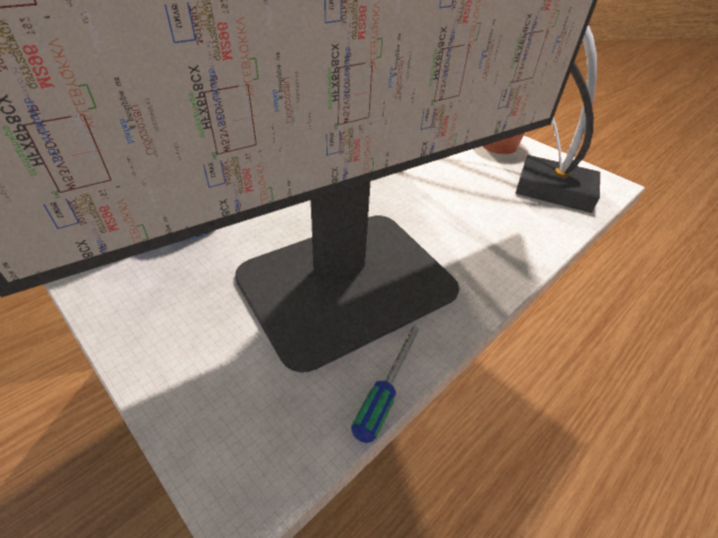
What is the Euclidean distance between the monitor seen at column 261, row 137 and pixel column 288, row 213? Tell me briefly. About 27.0 centimeters, straight-line.
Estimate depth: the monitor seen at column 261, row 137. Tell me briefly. That's 31.9 centimeters.
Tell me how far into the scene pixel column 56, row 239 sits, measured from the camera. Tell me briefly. 28.5 centimeters from the camera.
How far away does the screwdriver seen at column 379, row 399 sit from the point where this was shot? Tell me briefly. Depth: 37.0 centimeters.
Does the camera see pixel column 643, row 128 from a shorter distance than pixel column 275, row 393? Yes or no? no
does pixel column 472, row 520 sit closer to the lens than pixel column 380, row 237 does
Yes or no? no
